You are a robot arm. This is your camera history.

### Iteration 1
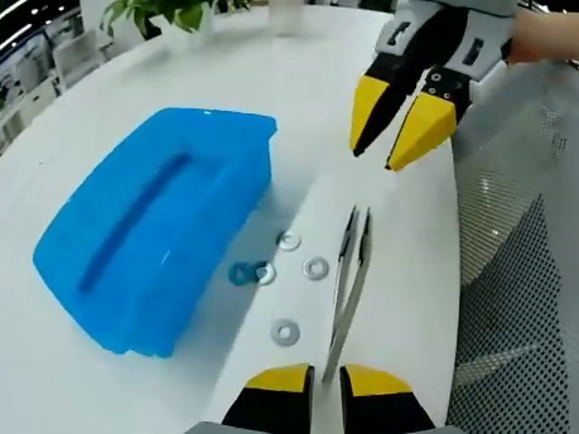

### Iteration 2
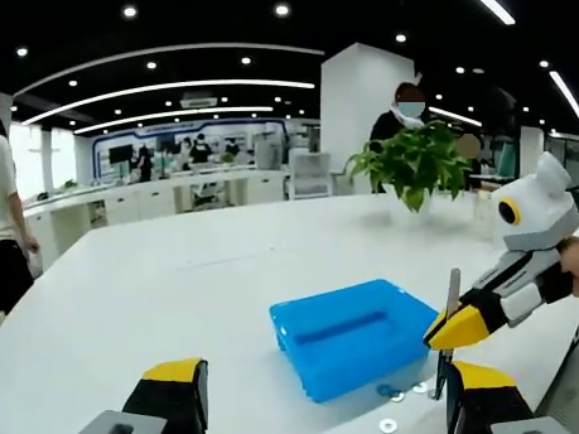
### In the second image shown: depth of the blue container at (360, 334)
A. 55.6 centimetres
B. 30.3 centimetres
B

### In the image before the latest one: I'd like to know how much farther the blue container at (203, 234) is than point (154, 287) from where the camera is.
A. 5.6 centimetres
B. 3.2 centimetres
B

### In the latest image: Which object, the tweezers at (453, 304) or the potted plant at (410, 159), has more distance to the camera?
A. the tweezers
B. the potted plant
B

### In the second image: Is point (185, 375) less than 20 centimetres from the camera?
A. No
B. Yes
B

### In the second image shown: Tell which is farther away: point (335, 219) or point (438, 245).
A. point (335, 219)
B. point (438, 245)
A

